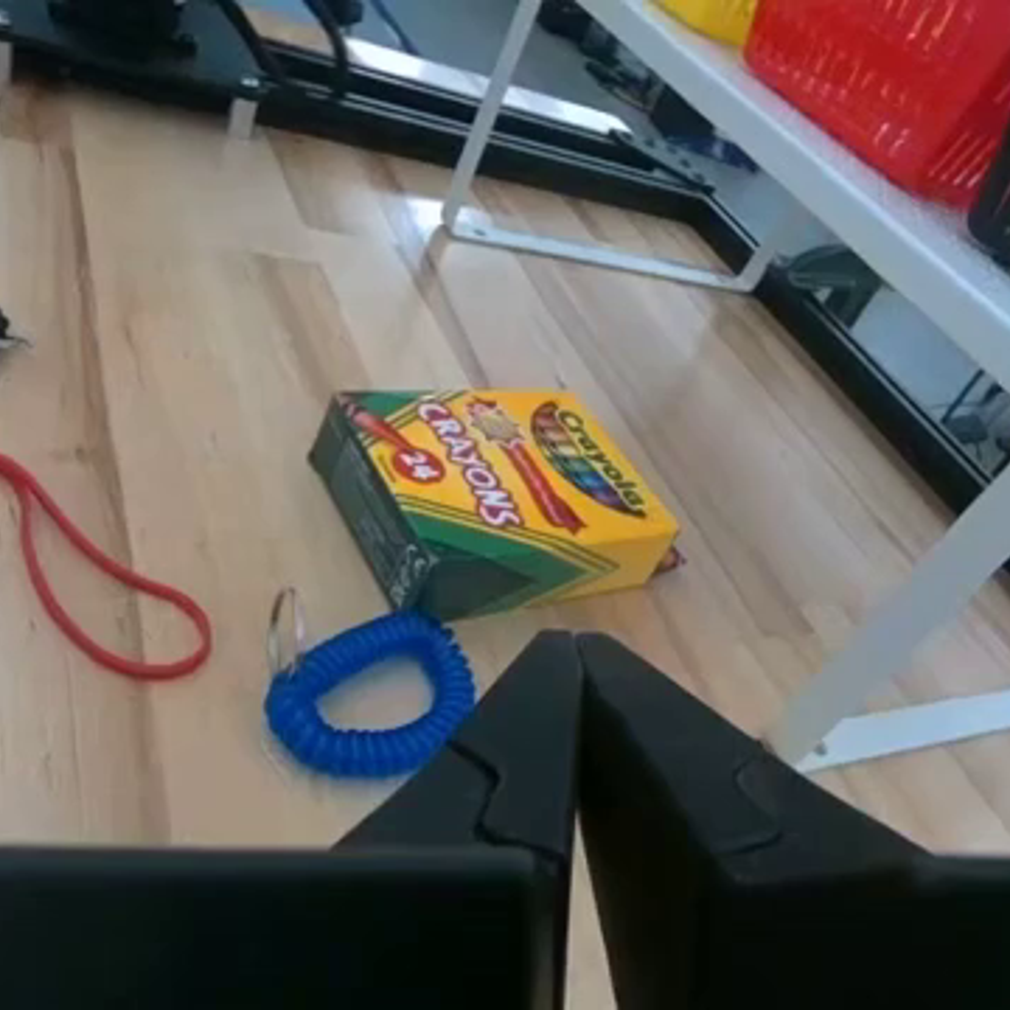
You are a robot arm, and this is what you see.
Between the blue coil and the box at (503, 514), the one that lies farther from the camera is the box.
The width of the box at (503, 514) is 104 mm.
